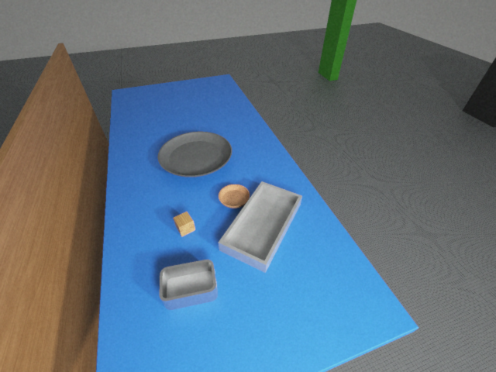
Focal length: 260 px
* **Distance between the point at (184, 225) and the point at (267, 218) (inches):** 9.2
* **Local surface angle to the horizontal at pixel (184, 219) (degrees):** 1
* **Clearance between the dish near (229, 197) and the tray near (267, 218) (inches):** 0.3
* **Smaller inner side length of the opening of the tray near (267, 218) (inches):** 4.6
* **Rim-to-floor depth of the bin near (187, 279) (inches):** 1.7
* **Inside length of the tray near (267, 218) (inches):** 9.4
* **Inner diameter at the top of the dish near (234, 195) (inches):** 3.5
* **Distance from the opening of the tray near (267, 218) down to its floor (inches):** 1.2
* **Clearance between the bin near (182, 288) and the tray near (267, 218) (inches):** 2.2
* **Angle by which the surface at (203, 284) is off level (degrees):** 0
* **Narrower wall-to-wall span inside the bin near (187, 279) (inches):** 2.7
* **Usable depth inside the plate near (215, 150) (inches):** 0.9
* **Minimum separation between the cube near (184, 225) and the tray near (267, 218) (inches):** 3.7
